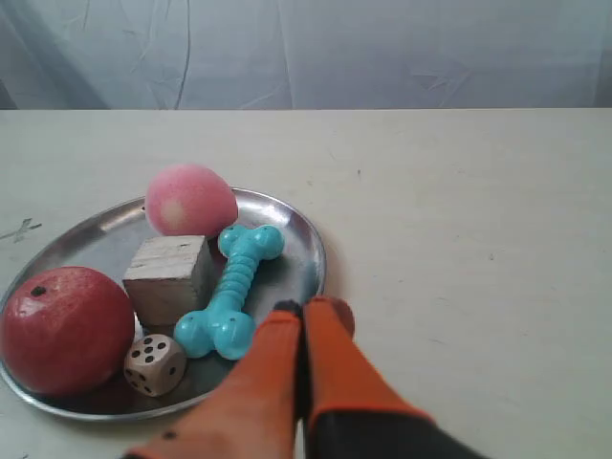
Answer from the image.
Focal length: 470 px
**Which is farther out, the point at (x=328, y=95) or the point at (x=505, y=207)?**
the point at (x=328, y=95)

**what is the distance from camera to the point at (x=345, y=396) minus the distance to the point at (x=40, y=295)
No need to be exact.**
-0.22 m

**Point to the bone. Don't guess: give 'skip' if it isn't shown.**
(x=231, y=288)

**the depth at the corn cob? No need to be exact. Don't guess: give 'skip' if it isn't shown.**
skip

